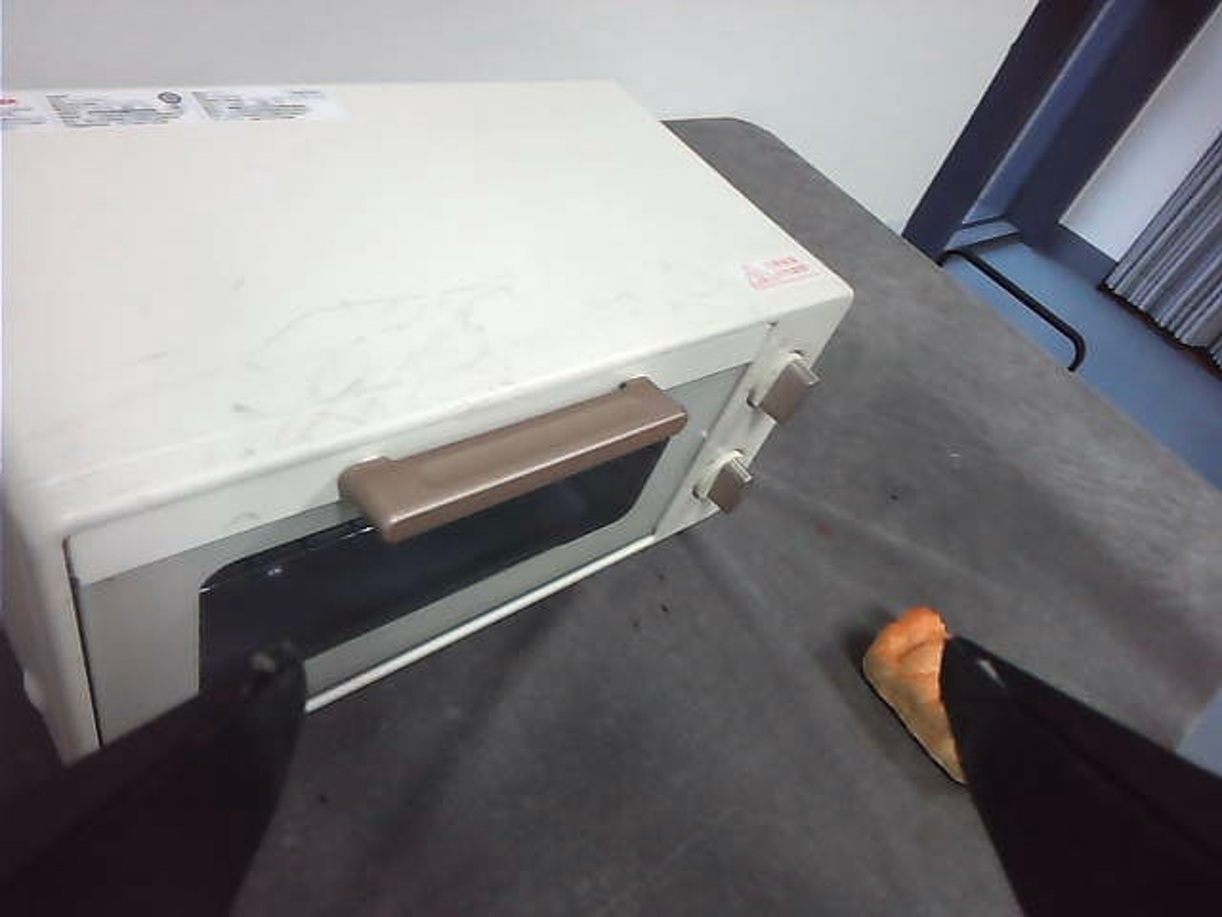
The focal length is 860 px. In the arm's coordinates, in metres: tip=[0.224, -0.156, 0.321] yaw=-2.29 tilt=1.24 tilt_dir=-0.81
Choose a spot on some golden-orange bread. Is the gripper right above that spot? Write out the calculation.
Golden-orange bread: at (911, 677)
Going straight down, the gripper lands: below the picture
Gap right in the picture ≈ 0.245 m
Gap up in the picture ≈ 0.230 m
Picture right, in the arm's axes = (cos(yaw), sin(yaw)) = (cos(-2.29), sin(-2.29)) = (-0.659, -0.752)
Picture up, in the arm's axes = (-sin(yaw), cos(yaw)) = (0.752, -0.659)
Move = gap right × picture right + gap up × picture up = 0.245 × (-0.659, -0.752) + 0.230 × (0.752, -0.659) = (0.012, -0.336) m
Target = tip + move = (0.224, -0.156) + (0.012, -0.336) = (0.236, -0.492) m
Distance to move = √(0.012² + (-0.336)²) = 0.336 m
Lined up (within 0.02 m)? 0.336 ≥ 0.02, so no
